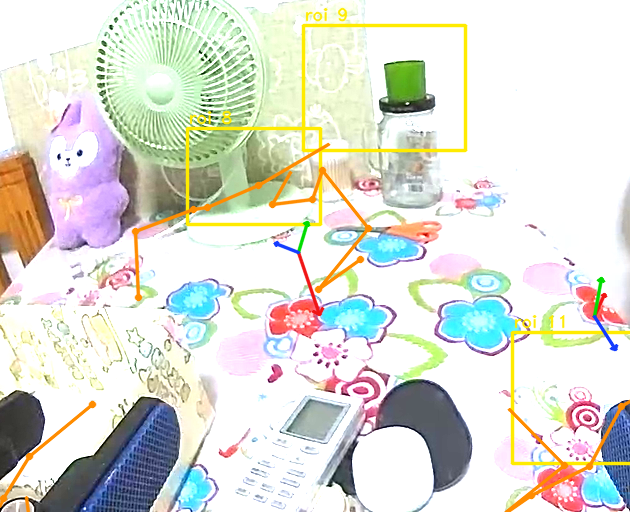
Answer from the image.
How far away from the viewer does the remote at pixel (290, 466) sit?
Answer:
28.3 centimeters
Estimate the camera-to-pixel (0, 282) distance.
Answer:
81.8 centimeters
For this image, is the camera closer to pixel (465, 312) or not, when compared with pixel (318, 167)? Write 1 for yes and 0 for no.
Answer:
1
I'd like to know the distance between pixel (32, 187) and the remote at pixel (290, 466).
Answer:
68.7 centimeters
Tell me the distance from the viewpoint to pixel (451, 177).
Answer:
73.4 centimeters
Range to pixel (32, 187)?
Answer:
74.4 centimeters
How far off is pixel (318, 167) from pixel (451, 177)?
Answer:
20.0 centimeters
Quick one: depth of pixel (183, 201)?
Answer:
79.4 centimeters
